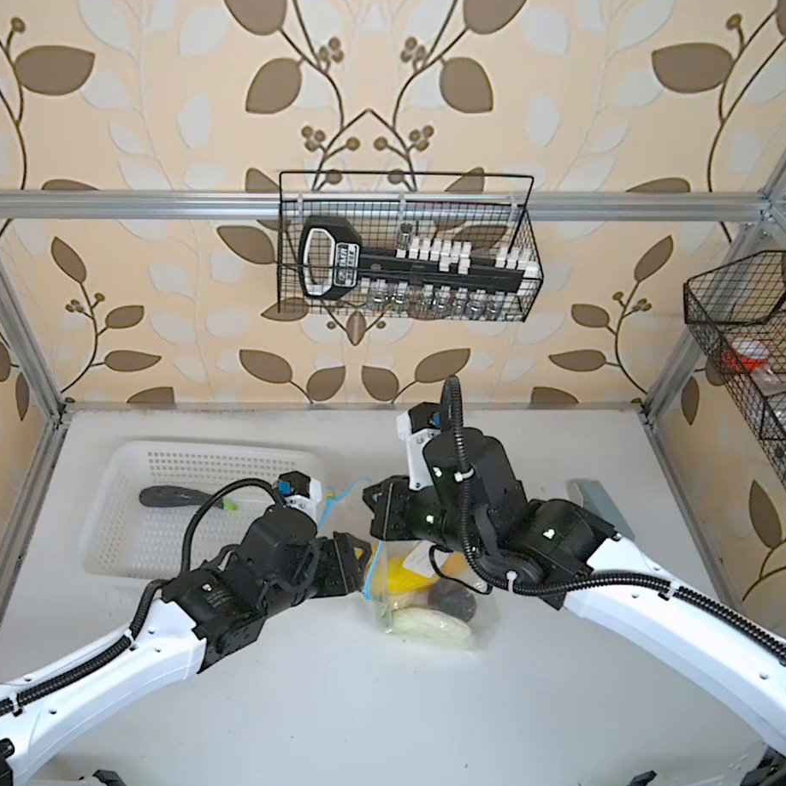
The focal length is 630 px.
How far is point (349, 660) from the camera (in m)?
0.92
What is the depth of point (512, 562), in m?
0.53
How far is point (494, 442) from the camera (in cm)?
54.6
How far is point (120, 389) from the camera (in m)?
1.25
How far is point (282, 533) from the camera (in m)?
0.59
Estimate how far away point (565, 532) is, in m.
0.53
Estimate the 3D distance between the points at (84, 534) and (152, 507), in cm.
16.2
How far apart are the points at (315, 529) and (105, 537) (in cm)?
47.7
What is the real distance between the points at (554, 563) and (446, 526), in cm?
12.3
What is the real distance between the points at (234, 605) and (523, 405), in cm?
88.6
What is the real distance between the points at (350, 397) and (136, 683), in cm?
84.1
